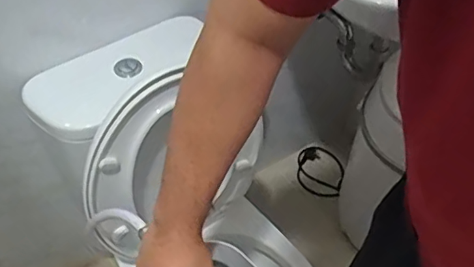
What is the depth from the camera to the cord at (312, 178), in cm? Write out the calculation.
Opposite edges: (318, 145), (318, 197)
Actual span parallel to the image plane ≈ 15.5 cm
Apparent span = 197 − 145 = 52 px
Focal length ≈ 520 px
Distance from the camera = focal length × actual span / apparent span = 520 × 15.5 / 52 = 155.0 cm
